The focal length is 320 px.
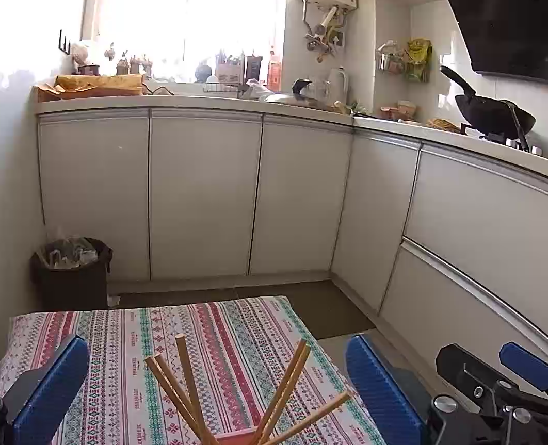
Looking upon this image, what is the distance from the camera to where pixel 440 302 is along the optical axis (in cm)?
89.0

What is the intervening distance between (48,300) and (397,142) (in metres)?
1.311

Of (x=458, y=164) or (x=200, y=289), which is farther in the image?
(x=200, y=289)

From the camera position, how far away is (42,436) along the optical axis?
5.7 centimetres

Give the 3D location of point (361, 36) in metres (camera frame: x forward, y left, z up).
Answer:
(1.553, -0.540, 1.062)

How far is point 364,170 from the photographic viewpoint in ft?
4.158

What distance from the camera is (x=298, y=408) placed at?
45.0 centimetres

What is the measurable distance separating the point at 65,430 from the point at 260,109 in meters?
1.118

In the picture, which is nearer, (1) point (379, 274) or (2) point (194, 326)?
(2) point (194, 326)

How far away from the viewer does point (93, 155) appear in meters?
0.956

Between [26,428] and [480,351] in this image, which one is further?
[480,351]

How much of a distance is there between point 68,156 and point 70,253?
1.134ft

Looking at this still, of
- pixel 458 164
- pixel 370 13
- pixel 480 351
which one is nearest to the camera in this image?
pixel 480 351

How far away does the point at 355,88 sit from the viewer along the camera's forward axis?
1.671m

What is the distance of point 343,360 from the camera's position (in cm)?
103.3

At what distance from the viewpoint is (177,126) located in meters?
1.040

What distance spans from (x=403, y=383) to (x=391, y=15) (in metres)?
1.965

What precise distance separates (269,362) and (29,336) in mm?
473

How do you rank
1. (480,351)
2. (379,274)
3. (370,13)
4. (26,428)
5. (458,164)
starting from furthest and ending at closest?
(370,13) → (379,274) → (458,164) → (480,351) → (26,428)

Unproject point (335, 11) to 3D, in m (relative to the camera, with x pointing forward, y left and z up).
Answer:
(1.549, -0.415, 1.239)

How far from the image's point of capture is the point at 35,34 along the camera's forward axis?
0.696m

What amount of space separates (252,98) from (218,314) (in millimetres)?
1147

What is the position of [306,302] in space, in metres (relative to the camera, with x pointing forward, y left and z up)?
(1.348, -0.146, -0.345)
